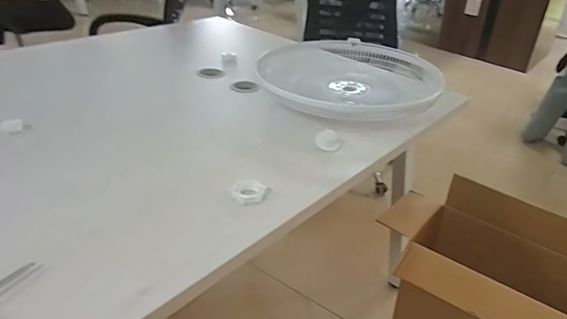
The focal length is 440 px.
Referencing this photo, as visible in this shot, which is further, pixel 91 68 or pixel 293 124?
pixel 91 68

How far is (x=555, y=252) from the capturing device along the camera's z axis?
1044 mm

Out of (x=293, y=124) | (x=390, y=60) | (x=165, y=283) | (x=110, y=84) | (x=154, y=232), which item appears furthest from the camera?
(x=110, y=84)

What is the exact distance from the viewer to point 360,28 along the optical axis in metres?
2.280

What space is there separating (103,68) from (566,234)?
145.2 cm

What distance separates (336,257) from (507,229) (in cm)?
70.8

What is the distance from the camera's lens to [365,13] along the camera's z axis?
230.8cm

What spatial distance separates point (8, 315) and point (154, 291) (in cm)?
14.6

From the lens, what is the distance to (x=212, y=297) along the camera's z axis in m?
1.466

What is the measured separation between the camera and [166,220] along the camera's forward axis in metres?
0.636

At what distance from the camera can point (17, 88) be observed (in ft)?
4.577

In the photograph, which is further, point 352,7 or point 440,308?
point 352,7

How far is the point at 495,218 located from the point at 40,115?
1281 mm

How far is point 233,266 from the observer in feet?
1.999

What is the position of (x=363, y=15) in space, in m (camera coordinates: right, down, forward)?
(0.427, -0.741, 2.301)

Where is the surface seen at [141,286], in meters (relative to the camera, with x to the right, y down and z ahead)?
(-0.168, 0.155, 0.559)

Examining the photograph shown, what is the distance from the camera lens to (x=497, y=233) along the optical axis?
44.61 inches

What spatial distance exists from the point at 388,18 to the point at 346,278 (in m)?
1.296

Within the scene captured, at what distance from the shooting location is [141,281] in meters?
0.562

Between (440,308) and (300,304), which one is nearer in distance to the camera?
(440,308)

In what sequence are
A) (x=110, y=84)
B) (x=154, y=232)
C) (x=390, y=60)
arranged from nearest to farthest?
(x=154, y=232) < (x=390, y=60) < (x=110, y=84)

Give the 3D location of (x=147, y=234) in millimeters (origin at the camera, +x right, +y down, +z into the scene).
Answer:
(-174, 101, 613)

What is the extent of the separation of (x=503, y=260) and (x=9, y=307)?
1.091m
